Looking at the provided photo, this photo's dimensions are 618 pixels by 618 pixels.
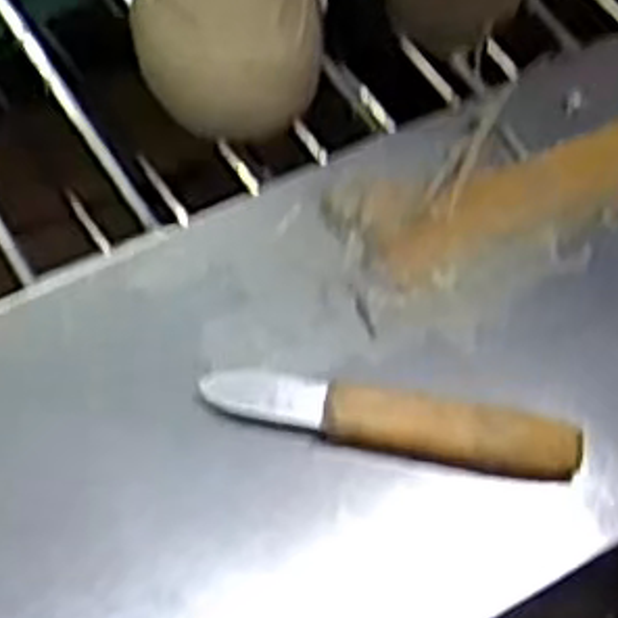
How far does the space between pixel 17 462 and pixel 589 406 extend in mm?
254

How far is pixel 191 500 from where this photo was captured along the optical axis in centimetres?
52.0

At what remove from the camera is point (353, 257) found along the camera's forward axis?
617mm

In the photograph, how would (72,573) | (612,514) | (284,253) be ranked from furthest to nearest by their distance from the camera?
(284,253) > (612,514) > (72,573)

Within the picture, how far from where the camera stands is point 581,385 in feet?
1.922

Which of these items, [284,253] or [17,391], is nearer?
[17,391]

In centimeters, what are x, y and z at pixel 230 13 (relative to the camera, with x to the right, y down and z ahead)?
(-4.0, -15.0, 66.7)

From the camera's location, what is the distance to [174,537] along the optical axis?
51.0cm

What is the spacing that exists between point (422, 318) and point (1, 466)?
0.204 m

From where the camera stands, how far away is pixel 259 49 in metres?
0.662

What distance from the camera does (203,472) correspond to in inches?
20.84

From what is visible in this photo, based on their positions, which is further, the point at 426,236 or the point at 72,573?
the point at 426,236

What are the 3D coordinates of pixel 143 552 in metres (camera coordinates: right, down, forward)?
(-0.066, 0.097, 0.505)

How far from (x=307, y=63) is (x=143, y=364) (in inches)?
7.83

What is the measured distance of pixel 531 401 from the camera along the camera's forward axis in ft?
1.902

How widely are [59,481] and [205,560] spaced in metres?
0.070

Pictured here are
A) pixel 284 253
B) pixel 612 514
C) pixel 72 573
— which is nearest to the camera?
pixel 72 573

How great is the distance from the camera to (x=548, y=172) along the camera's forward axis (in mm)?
652

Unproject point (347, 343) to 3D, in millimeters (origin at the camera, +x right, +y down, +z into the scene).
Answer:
(17, 16, 589)

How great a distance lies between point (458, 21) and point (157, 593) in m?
0.371

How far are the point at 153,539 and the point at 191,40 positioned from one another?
0.893 ft

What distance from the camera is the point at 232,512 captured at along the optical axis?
518mm

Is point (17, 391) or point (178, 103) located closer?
point (17, 391)
